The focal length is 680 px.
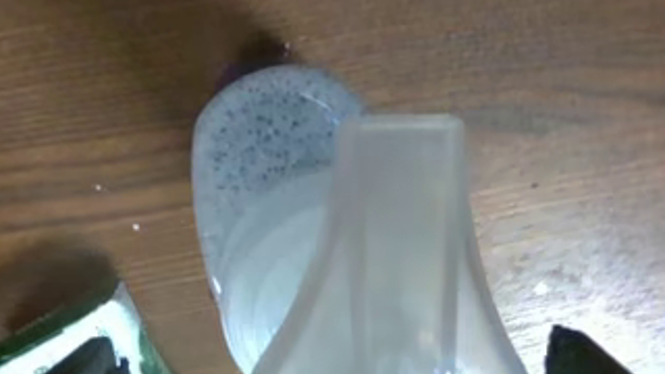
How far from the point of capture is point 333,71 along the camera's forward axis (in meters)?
0.231

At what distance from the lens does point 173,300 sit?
243 millimetres

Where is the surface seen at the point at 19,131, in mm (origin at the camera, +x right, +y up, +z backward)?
(-106, 19, -222)

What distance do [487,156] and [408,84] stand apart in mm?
40

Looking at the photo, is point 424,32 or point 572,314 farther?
point 572,314

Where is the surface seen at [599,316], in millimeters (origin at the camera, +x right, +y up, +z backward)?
(102, -49, -267)

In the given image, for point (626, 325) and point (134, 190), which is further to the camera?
point (626, 325)

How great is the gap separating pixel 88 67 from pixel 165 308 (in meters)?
0.089

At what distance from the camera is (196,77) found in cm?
22.6

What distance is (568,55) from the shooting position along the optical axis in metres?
0.241

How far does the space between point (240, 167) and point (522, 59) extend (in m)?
0.140

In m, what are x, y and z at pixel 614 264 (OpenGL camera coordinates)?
(0.107, -0.029, -0.263)

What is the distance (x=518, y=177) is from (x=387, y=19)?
7.5cm

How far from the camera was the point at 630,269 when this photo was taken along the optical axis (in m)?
0.264

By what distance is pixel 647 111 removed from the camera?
0.250 metres

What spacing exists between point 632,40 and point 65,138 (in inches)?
7.99

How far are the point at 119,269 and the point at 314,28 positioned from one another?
0.109 m

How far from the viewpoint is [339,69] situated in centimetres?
23.1

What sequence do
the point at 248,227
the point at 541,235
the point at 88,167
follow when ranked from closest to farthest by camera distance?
1. the point at 248,227
2. the point at 88,167
3. the point at 541,235

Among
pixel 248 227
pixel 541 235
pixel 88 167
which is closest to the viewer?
pixel 248 227

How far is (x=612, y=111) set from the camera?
248 millimetres

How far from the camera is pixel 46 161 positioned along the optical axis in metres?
0.226
